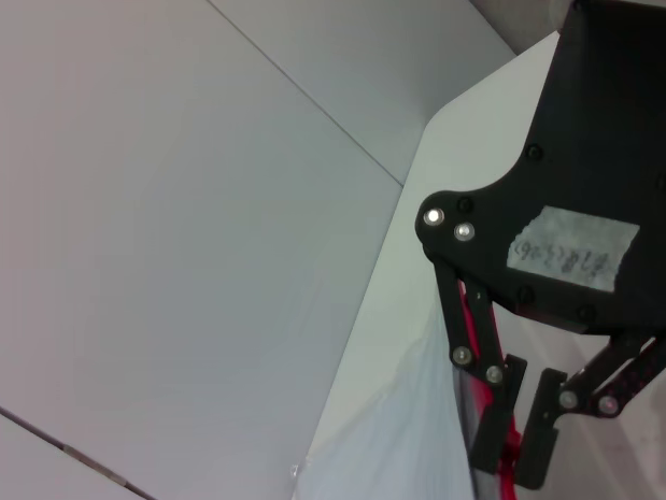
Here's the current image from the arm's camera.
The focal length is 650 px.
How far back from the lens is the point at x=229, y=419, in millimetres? 471 mm.
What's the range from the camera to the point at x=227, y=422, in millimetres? 470 mm.
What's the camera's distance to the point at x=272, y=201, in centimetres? 55.3 cm.
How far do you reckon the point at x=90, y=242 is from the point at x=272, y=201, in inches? 6.4 in.
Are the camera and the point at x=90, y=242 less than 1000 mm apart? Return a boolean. True
